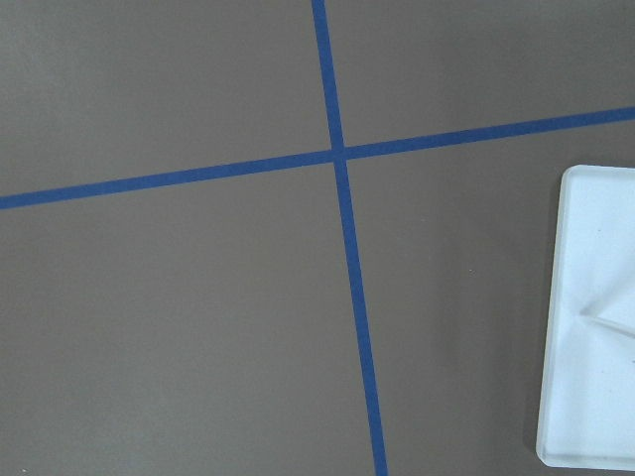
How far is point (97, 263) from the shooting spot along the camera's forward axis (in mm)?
363

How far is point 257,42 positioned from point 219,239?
0.157 m

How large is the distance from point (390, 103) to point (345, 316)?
0.571 ft

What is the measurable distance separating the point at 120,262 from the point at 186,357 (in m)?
0.092

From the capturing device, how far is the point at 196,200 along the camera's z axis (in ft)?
1.195

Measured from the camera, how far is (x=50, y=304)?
1.193ft

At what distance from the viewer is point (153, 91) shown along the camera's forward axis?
1.178 ft

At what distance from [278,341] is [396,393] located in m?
0.105

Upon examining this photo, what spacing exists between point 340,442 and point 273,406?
2.49 inches

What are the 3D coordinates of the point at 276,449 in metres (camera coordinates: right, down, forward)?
(-0.034, 0.170, 0.375)

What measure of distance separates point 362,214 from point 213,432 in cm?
21.3

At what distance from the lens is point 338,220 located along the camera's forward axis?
0.369 m

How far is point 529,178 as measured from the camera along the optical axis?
0.373 m

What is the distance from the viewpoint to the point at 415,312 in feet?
1.229

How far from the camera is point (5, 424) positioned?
366 millimetres

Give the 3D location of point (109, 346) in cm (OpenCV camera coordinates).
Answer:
(-16.6, 8.4, 36.7)

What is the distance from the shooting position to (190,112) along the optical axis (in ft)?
1.184

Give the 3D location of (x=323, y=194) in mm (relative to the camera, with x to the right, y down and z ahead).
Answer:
(5, -37, 368)
